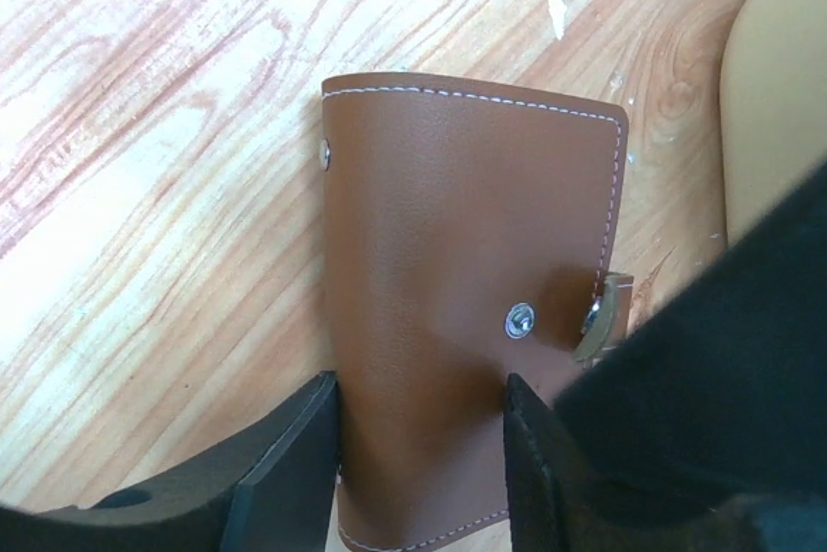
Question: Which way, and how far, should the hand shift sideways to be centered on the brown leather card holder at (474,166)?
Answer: I'd say 1.3 cm right.

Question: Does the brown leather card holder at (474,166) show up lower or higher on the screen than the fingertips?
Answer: In the 2D image, the brown leather card holder at (474,166) appears higher than the fingertips.

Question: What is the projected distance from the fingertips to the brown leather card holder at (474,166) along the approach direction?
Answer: Looks like 2.5 cm.

